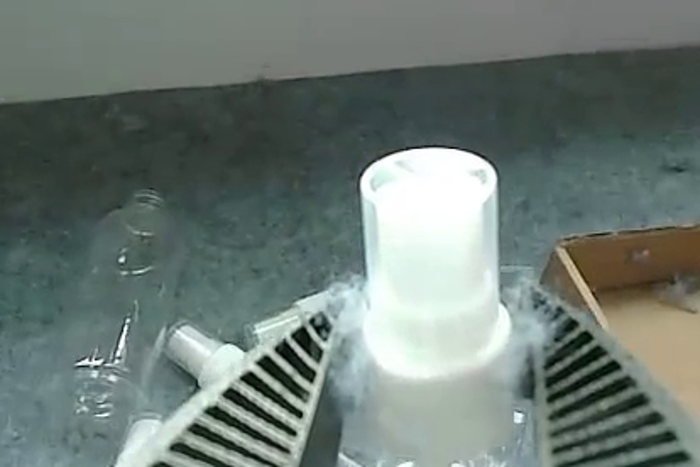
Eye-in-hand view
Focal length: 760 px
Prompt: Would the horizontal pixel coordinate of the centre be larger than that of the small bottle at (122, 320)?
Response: Yes.

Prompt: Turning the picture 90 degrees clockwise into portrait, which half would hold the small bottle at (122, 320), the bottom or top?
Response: Top.

